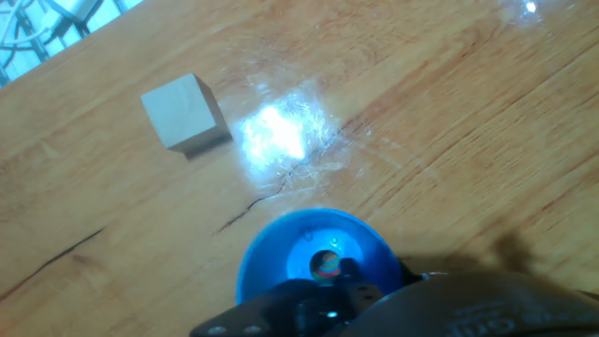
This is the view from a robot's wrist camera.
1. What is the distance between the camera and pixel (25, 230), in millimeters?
399 millimeters.
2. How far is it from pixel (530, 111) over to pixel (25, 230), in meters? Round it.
0.48 meters.
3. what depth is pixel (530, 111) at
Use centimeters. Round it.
39 centimeters.
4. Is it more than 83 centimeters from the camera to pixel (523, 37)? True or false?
False.
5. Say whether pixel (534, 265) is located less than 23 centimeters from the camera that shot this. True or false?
False.
